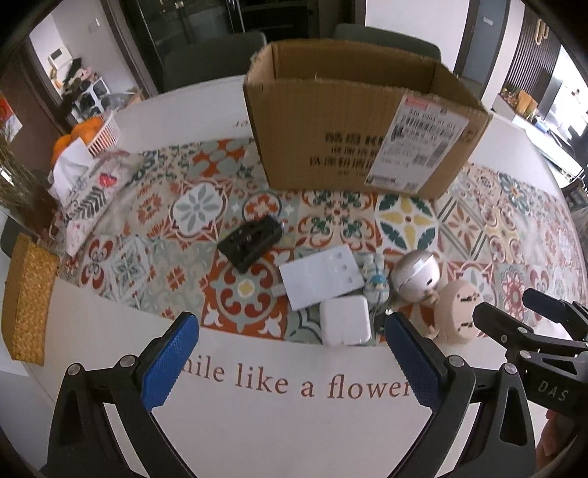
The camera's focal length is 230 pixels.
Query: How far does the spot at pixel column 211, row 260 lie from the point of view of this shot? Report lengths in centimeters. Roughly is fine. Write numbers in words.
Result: Twenty-six centimetres
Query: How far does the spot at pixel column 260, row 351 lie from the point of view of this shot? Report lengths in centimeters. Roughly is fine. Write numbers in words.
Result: Twenty-one centimetres
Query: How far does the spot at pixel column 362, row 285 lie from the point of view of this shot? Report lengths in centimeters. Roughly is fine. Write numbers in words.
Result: Twenty-one centimetres
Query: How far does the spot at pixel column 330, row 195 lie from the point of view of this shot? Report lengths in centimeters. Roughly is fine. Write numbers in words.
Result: Twenty-eight centimetres
